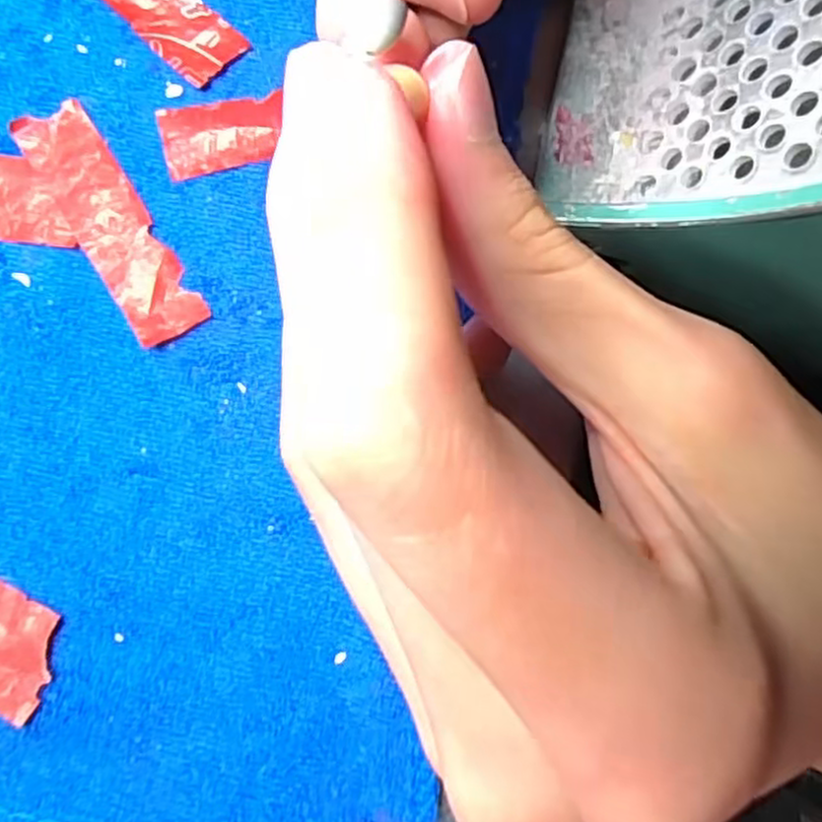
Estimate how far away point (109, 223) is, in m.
0.155
